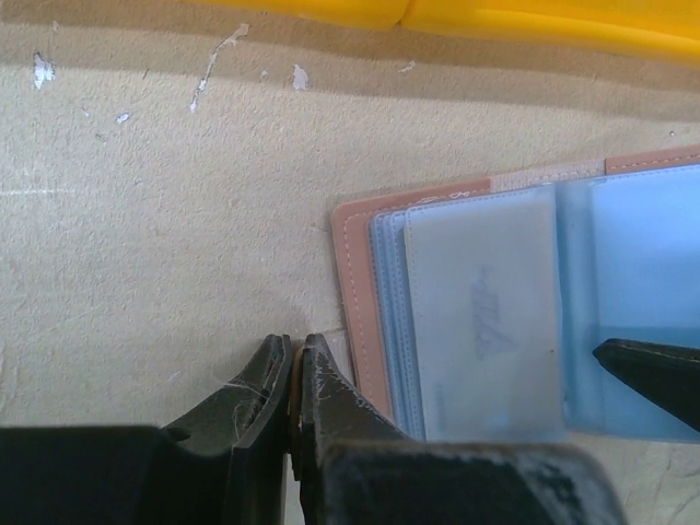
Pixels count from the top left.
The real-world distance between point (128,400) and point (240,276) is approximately 5.1 centimeters.
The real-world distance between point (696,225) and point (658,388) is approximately 5.5 centimeters.
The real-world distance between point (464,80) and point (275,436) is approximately 13.2 centimeters.
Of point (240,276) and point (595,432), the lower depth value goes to point (240,276).
